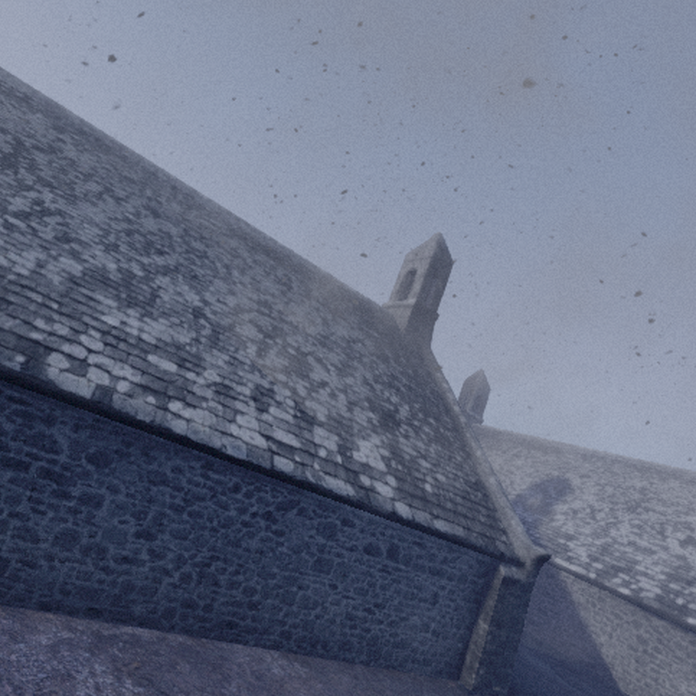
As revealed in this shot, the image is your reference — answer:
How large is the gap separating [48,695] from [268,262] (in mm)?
10804

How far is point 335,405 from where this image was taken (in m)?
10.8

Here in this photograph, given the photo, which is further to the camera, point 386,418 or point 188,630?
point 386,418

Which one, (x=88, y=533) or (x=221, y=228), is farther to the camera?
(x=221, y=228)

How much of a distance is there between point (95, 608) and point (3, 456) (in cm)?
265

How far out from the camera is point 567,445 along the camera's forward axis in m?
28.6

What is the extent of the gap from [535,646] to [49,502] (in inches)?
707

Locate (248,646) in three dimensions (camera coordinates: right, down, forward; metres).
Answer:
(-1.74, 5.09, 8.10)

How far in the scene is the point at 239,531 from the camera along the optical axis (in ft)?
26.1

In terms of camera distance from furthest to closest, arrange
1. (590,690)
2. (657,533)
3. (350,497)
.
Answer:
(657,533)
(590,690)
(350,497)

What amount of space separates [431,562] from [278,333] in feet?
20.1

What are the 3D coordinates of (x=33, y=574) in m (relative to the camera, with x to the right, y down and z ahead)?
(-4.39, 3.14, 6.27)

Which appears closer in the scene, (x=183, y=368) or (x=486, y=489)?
(x=183, y=368)

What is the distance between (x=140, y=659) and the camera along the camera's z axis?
635cm

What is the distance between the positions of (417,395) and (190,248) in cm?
783

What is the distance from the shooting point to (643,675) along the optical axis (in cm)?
1672

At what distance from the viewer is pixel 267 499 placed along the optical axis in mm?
8229

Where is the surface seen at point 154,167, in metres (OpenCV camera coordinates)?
(-5.68, -5.29, 12.81)

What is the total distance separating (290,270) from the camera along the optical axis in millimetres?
14404

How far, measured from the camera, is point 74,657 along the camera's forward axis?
575 centimetres

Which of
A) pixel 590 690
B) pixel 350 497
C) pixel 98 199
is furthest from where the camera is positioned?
pixel 590 690

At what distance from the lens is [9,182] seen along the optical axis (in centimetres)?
819

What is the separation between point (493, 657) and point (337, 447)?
6077mm
